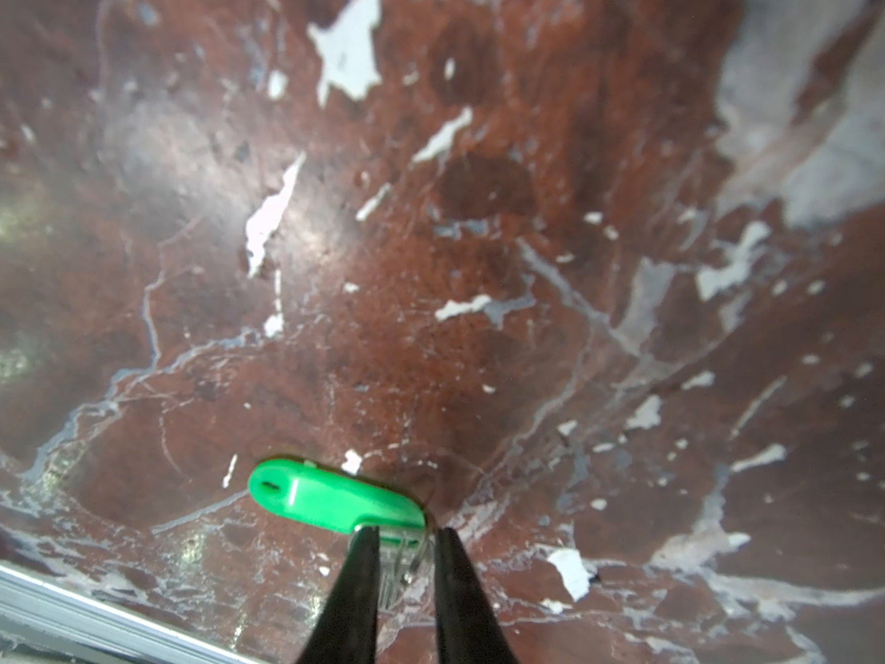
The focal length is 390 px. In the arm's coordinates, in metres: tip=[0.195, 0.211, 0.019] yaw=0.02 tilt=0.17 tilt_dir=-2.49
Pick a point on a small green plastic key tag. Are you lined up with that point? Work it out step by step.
Small green plastic key tag: at (323, 498)
Going straight down, the gripper lands at: (402, 512)
Error right in the picture ≈ -0.021 m
Error up in the picture ≈ 0.002 m
Picture right, in the arm's axes = (cos(yaw), sin(yaw)) = (cos(0.02), sin(0.02)) = (1.000, 0.020)
Picture up, in the arm's axes = (-sin(yaw), cos(yaw)) = (-0.020, 1.000)
Move = error right · picture right + error up · picture up = -0.021 · (1.000, 0.020) + 0.002 · (-0.020, 1.000) = (-0.021, 0.002) m
New position = tip + move = (0.195, 0.211) + (-0.021, 0.002) = (0.174, 0.213) m
Distance to move = √((-0.021)² + 0.002²) = 0.021 m
Lined up (within 0.02 m)? 0.021 ≥ 0.02, so no
